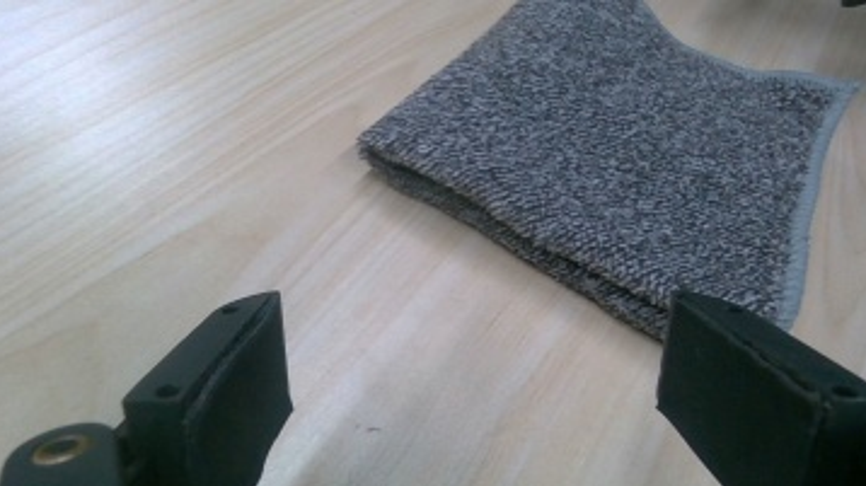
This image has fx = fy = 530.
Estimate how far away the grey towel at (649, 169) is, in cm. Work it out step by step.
Physical size ≈ 13.2 cm
Opposite edges: (429, 82), (807, 232)
Size in the image = √((807 - 429)² + (232 - 82)²) = 407 px
Distance from the camera = focal length × physical size / size in the image = 530 × 13.2 / 407 = 17.2 cm
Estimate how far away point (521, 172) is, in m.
0.164
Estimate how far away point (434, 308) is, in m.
0.162
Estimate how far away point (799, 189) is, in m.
0.176
